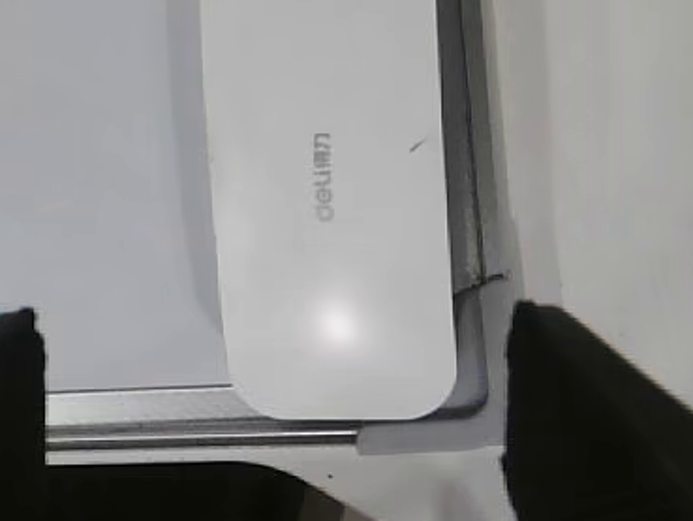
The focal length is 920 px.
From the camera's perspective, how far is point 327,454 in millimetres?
292

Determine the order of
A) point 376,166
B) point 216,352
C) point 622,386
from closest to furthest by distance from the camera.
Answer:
point 622,386
point 376,166
point 216,352

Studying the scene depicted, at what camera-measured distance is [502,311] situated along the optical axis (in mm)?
261

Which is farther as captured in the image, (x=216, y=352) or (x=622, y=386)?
(x=216, y=352)

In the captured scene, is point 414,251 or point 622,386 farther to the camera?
point 414,251

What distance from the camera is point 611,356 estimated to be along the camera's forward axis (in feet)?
0.34

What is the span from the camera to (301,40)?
0.758 feet

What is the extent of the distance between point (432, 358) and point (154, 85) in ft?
0.37

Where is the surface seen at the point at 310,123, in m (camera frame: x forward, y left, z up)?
(0.232, 0.009, 0.035)

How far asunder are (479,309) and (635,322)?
4.6 cm

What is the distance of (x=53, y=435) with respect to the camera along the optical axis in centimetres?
28.8

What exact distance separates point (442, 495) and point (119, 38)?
0.17 metres

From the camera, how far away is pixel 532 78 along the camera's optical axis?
10.36 inches

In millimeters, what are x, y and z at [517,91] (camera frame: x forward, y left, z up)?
(264, -49, 48)

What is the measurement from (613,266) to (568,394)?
17.6cm

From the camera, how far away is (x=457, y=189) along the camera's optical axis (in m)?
0.26

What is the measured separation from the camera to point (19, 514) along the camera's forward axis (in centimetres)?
10.7

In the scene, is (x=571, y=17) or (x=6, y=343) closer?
(x=6, y=343)

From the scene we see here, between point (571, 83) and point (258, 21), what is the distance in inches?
3.62

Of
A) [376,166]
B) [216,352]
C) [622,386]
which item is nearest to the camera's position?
[622,386]

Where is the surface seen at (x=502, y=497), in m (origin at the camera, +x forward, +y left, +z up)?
(0.290, -0.046, -0.070)

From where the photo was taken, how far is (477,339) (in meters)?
0.27
